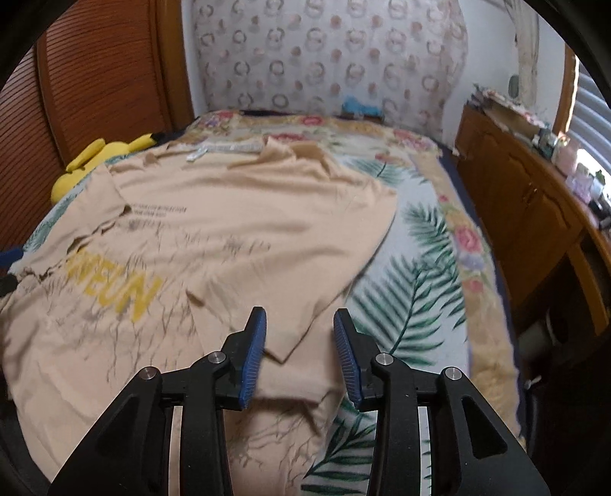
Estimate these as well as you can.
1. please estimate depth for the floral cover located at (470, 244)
56.4 centimeters
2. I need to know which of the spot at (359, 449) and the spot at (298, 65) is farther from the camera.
the spot at (298, 65)
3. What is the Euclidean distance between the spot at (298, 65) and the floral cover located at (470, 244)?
181.2 centimeters
